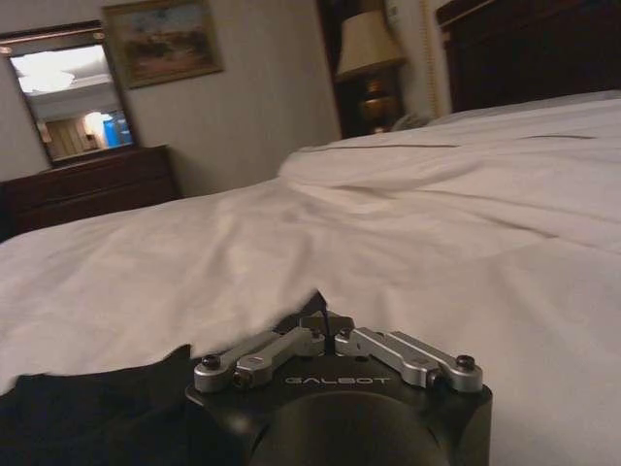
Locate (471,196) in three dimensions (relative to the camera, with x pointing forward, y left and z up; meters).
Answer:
(0.557, -0.241, 0.057)

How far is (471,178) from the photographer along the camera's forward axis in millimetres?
553

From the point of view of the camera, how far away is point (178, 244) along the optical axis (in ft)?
2.35

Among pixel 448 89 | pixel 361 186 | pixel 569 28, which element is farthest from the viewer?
pixel 448 89

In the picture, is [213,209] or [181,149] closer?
[213,209]

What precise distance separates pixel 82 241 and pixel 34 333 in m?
0.57

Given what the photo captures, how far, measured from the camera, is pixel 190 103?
3061mm

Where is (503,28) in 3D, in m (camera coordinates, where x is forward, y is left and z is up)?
(1.502, -0.782, 0.823)

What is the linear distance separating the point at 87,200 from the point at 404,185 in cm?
249.9

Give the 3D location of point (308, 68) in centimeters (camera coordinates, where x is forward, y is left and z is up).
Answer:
(326.4, -1.5, 143.7)

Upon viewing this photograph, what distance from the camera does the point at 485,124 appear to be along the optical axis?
0.62 m

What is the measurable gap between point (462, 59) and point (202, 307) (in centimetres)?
179.5

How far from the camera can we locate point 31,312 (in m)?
0.52

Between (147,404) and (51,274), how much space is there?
524 mm

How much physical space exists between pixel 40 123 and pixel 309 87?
2.10 metres

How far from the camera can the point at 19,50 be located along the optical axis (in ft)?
8.69

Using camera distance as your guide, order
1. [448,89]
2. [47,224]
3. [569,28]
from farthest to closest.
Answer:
[47,224]
[448,89]
[569,28]

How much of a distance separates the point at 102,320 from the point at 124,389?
167mm

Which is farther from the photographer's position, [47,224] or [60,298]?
[47,224]

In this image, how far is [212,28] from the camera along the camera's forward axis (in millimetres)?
2989

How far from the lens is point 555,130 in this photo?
496 mm

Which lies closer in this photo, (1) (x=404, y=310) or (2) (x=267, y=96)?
(1) (x=404, y=310)

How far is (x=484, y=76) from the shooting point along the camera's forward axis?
166.3cm
